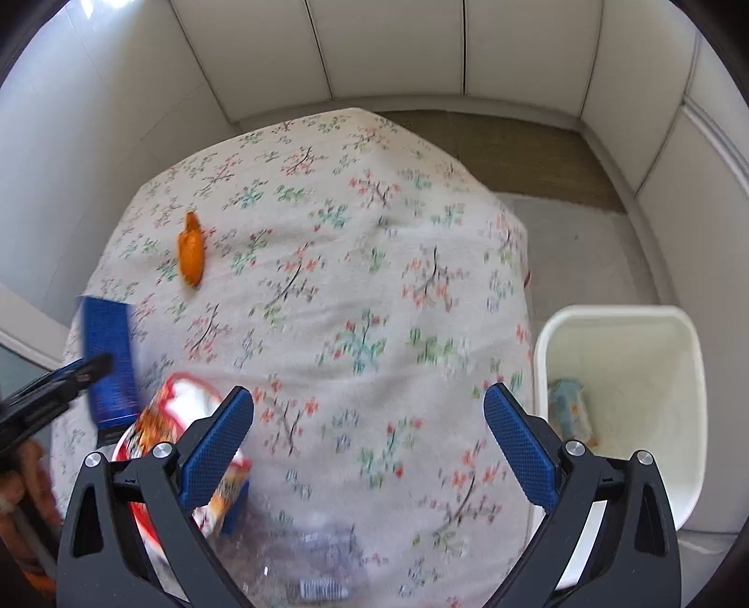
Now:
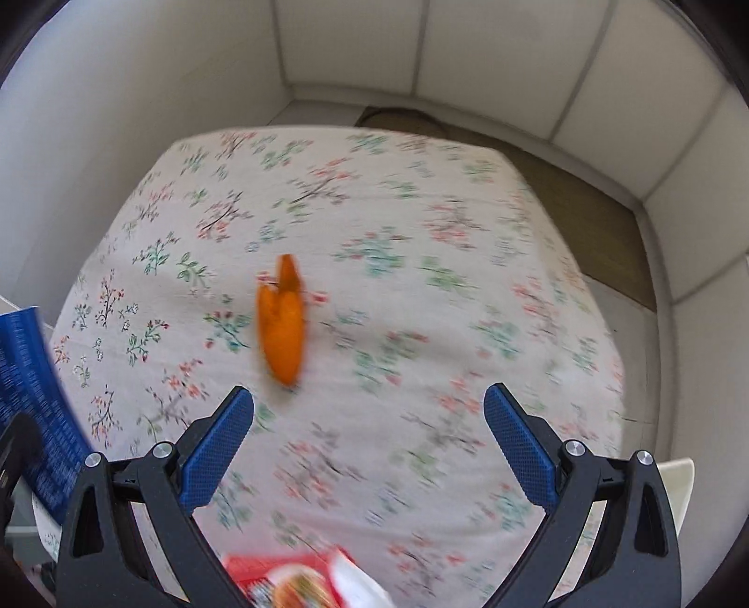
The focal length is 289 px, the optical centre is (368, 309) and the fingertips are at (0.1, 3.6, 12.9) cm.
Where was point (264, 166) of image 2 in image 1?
[190, 176]
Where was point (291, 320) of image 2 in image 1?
[193, 244]
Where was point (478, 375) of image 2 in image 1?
[313, 243]
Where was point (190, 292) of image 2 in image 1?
[149, 257]
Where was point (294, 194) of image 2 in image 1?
[205, 185]
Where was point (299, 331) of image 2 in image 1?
[199, 251]
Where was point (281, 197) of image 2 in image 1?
[197, 189]
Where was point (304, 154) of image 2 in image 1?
[212, 160]
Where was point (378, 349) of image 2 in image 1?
[245, 248]
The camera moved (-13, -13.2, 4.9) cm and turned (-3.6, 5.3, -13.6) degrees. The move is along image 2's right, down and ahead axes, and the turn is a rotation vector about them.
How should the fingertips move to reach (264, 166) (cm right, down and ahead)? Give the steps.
Same point in image 1: (190, 176)
Lens distortion: too large to triangulate
Depth ≈ 24.2 cm
Right of the camera ≈ -10.0 cm
Down from the camera ≈ -13.9 cm
Offset = (right, down, depth) - fingertips = (-10.0, -13.9, 24.2) - (0.1, 3.6, 12.9) = (-10.1, -17.5, 11.3) cm
Between the fingers? no
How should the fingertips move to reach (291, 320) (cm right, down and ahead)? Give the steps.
Same point in image 1: (193, 244)
Lens distortion: too large to triangulate
Depth ≈ 17.9 cm
Right of the camera = (x - centre x) * depth / focal length = (291 - 368) * 17.9 / 289 = -4.8 cm
Down from the camera = (y - centre y) * depth / focal length = (320 - 309) * 17.9 / 289 = 0.7 cm
Offset = (right, down, depth) - fingertips = (-4.8, 0.7, 17.9) - (0.1, 3.6, 12.9) = (-4.9, -2.9, 5.0) cm
Between the fingers? no
